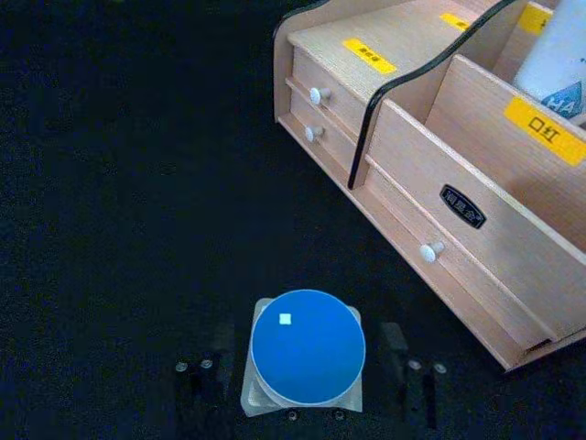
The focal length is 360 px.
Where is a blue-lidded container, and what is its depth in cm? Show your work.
Position in the image: (307, 346)
Edge pixels: (248, 353), (365, 353)
Size in pixels = 365 - 248 = 117 px
Physical size ≈ 5.4 cm
Distance = focal length · physical size / size in pixels = 360 · 5.4 / 117 = 16.6 cm
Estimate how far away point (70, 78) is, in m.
0.369
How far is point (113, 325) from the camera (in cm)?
22.3
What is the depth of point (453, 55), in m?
0.231
